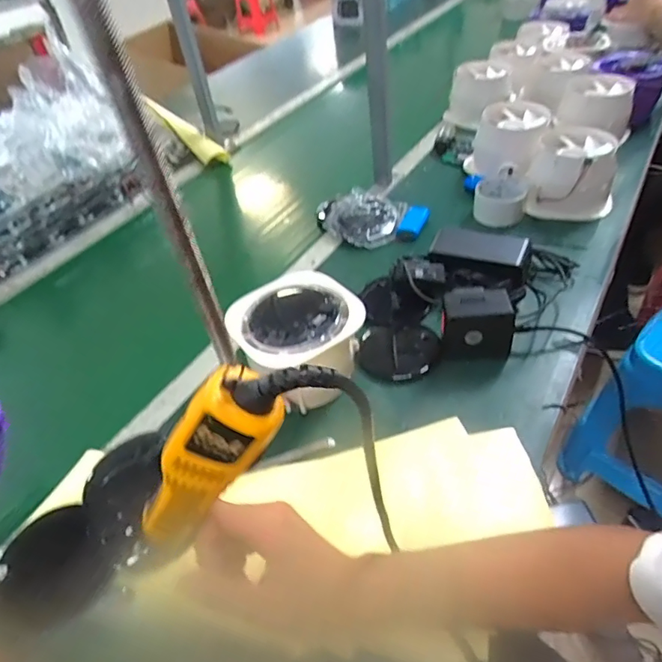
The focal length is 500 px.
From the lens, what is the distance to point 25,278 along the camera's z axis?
85.8 centimetres

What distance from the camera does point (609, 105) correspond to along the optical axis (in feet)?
3.002

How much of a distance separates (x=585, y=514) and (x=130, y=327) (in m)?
1.112

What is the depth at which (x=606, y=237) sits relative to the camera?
738mm

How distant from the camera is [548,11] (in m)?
1.255

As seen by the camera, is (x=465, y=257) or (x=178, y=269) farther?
(x=178, y=269)

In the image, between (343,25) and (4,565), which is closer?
(4,565)

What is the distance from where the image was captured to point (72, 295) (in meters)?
0.903

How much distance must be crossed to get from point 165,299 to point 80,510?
0.587m

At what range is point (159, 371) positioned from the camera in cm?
101.9

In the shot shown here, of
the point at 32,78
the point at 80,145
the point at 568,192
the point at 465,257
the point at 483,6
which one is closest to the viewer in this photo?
the point at 465,257

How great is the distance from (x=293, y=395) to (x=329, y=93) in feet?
3.917

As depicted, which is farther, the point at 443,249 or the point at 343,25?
the point at 343,25

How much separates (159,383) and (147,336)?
0.098 m

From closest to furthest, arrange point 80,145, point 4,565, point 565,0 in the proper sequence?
point 4,565 < point 80,145 < point 565,0

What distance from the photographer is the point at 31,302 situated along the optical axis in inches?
33.81

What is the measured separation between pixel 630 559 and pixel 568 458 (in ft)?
3.103

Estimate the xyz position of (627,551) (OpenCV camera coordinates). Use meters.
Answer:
(0.235, 0.175, 0.393)

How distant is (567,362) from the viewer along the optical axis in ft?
1.907

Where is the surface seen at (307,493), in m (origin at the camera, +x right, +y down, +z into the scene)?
(-0.025, 0.173, 0.527)

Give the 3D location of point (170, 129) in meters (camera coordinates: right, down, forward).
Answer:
(-0.373, -0.468, 1.151)

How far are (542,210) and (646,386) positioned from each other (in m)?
0.496

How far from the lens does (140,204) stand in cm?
98.2
